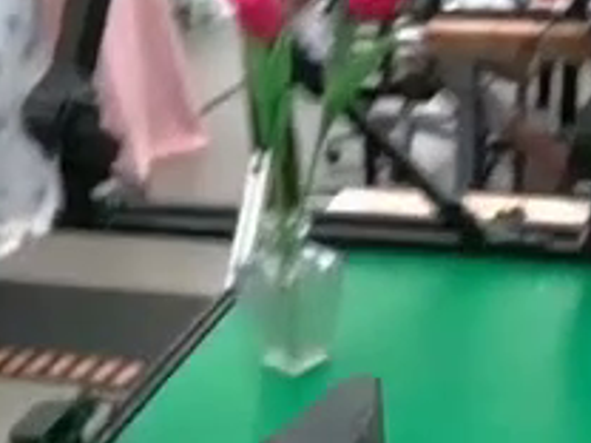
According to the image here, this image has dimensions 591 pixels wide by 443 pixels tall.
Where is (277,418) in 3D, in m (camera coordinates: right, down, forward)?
(-0.011, 0.153, 0.713)

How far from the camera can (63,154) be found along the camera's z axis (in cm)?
108.3

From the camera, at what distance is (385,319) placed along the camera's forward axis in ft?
2.791

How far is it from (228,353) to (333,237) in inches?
9.91

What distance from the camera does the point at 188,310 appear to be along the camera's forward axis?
2.718m

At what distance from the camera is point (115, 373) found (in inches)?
95.32

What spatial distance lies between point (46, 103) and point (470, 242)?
48.5cm

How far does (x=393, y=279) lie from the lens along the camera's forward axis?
0.936 meters

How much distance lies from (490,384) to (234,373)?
0.215m

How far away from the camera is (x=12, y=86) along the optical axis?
128.64 inches

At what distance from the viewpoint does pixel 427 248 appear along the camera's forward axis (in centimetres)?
98.6

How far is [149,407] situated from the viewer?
746mm

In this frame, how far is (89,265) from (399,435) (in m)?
2.523

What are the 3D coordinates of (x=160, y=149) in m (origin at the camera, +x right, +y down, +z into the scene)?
(-0.540, -0.296, 4.009)

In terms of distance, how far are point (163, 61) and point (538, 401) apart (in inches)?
132.13

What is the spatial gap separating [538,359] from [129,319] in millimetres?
2053

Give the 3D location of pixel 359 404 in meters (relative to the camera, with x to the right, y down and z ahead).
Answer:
(0.007, 0.019, 0.096)

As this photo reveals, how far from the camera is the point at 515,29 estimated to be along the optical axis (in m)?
2.257
